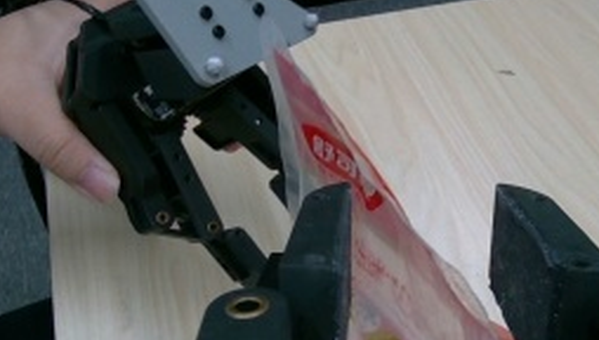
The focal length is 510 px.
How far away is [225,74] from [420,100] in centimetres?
27.3

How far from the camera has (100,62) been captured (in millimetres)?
209

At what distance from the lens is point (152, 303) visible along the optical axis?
320 mm

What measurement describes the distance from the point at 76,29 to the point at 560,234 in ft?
0.724

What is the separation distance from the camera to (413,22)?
486mm

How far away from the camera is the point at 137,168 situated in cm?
21.3

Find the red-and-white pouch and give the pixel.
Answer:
[399, 324]

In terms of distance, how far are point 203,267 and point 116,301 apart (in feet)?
0.172

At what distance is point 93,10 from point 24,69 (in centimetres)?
3.8

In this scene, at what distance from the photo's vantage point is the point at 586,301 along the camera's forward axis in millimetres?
68

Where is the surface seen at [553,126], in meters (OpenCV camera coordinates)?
(0.211, -0.037, 0.402)

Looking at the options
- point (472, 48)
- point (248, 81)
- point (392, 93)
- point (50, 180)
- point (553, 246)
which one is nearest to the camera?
point (553, 246)

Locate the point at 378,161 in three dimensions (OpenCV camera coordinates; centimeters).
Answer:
(6.1, -0.6, 38.3)

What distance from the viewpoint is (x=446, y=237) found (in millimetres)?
341

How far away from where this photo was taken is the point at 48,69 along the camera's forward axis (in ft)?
0.750

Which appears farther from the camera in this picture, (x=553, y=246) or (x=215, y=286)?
(x=215, y=286)

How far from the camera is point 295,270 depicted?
0.075 m

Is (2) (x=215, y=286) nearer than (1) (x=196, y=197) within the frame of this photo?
No
